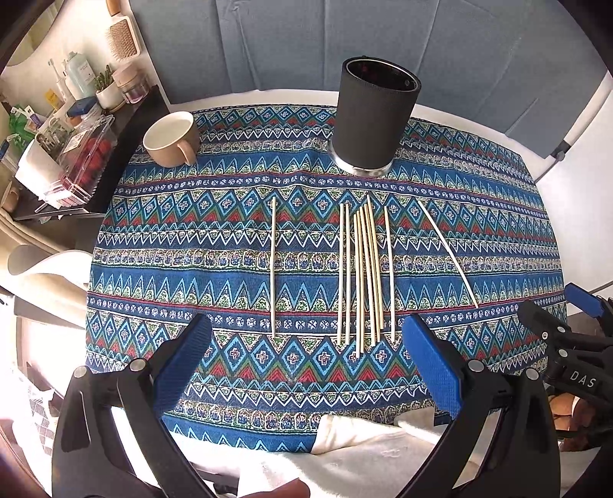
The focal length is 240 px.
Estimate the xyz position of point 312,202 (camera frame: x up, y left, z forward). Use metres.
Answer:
(0.070, -0.011, 0.337)

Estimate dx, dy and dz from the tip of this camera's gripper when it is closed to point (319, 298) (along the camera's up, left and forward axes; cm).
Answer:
(-2.4, -1.9, 15.6)

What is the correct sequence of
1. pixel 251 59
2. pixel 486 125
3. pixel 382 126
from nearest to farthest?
pixel 382 126 < pixel 251 59 < pixel 486 125

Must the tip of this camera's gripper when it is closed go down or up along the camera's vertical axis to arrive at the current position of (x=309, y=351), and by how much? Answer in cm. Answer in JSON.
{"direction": "down", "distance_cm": 8.5}

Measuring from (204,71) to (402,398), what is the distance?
26.98 inches

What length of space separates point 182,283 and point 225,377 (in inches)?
5.32

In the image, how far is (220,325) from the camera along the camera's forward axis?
0.886 ft

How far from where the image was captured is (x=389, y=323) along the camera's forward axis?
10.92 inches

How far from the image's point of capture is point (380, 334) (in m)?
0.272

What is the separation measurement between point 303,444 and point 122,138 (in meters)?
0.584

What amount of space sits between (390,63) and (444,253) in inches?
11.55

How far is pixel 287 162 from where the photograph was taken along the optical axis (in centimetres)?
36.5

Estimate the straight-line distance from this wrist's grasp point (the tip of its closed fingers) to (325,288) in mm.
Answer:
163

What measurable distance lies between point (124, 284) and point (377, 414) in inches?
15.59

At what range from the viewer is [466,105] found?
39.1 cm

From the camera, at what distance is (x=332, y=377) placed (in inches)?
9.88

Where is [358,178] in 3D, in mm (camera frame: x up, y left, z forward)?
(115, -85, 358)

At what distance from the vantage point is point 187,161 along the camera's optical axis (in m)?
0.336

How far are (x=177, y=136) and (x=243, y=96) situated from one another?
0.201 meters

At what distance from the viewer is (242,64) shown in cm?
36.4

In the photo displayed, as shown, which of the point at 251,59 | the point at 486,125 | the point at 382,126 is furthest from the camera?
the point at 486,125

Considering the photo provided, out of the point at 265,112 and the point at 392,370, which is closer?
the point at 392,370

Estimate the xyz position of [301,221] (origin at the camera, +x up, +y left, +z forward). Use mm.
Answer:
(41, 5, 322)

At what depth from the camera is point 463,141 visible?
0.417 metres

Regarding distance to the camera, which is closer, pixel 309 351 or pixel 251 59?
pixel 309 351

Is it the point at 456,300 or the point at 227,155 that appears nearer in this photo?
the point at 456,300

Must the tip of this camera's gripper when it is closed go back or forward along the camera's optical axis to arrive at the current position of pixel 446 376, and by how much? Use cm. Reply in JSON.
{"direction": "back", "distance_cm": 6.5}
